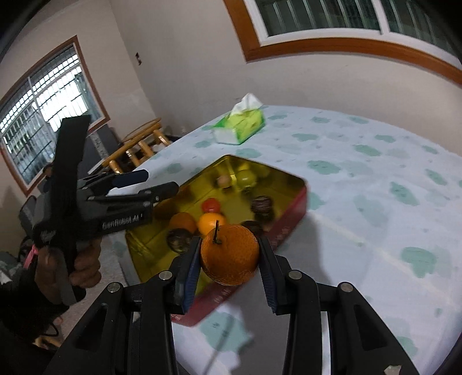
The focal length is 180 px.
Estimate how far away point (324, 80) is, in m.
0.58
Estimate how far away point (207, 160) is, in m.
0.44
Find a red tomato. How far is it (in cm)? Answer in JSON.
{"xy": [210, 204], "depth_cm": 27.0}
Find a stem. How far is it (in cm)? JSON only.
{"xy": [215, 240], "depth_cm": 10.0}
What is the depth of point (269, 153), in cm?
37.7
